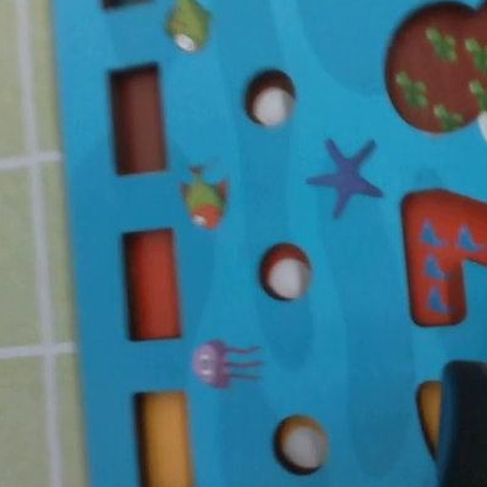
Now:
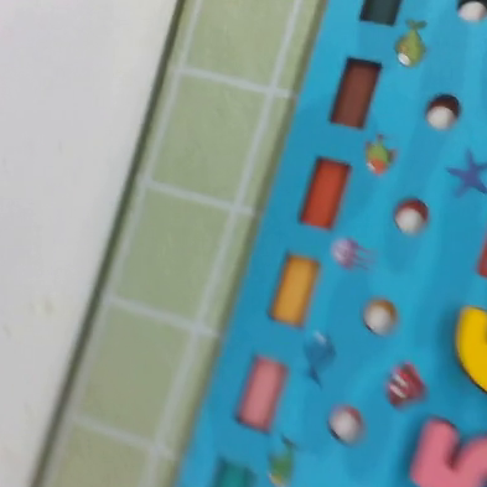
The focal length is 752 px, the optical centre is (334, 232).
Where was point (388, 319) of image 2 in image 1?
[315, 444]
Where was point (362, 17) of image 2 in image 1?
[108, 5]
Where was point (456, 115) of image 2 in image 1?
[292, 95]
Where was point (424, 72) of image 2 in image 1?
[220, 50]
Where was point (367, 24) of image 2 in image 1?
[117, 12]
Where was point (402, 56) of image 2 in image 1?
[181, 39]
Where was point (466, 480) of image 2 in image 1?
out of view
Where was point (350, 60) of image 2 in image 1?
[112, 74]
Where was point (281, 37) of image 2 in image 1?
[19, 81]
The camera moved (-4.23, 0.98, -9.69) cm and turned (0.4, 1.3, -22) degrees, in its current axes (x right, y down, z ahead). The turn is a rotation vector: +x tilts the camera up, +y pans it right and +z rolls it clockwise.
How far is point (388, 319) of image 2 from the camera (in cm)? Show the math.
Match in image 1: (315, 444)
Lens distortion: small
Corrected for the turn = (315, 444) rotated by (-0.4, -1.3, 22) degrees = (219, 424)
Parallax in x = 219 − 388 = -169 px
Pixels from centre = 219 − 334 = -115 px
Depth = (focal length × move right − pixels from centre × move ahead) / parallax = (752 × (-4.23) − (-115) × (-9.69)) / (-169) = (-3180.96 − 1114.35) / (-169) = -4295.31 / (-169) = 25.4 cm
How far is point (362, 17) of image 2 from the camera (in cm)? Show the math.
Match in image 1: (108, 5)
Lens distortion: small
Corrected for the turn = (108, 5) rotated by (-0.4, -1.3, 22) degrees = (191, -62)
Parallax in x = 191 − 362 = -171 px
Pixels from centre = 191 − 334 = -143 px
Depth = (focal length × move right − pixels from centre × move ahead) / parallax = (752 × (-4.23) − (-143) × (-9.69)) / (-171) = (-3180.96 − 1385.67) / (-171) = -4566.63 / (-171) = 26.7 cm
